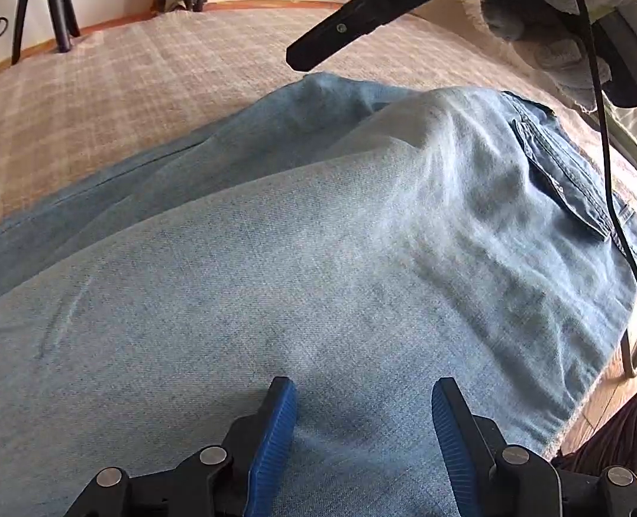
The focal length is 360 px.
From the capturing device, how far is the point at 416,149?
16.9 cm

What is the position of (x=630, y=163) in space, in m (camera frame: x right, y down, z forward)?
(0.484, -0.168, 0.408)

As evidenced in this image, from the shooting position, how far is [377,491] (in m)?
0.10

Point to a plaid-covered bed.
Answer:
(76, 95)

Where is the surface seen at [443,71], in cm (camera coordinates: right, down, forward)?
(14.0, -22.6, 37.4)

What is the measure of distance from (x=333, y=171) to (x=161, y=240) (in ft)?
0.25

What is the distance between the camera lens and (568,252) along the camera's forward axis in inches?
7.48

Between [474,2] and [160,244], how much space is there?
76.0cm

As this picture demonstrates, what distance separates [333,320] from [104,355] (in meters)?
0.09

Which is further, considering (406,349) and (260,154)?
(260,154)

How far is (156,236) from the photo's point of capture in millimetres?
131

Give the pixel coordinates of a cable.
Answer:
(628, 254)

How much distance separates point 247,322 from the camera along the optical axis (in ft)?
0.42

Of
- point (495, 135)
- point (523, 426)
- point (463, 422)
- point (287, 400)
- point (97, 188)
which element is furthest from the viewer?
point (495, 135)

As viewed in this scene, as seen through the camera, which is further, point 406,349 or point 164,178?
point 164,178

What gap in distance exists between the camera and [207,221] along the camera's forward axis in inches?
5.34

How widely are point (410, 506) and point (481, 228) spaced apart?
142mm

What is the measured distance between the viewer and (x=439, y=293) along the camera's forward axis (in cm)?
15.4

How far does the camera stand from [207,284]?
5.06 inches
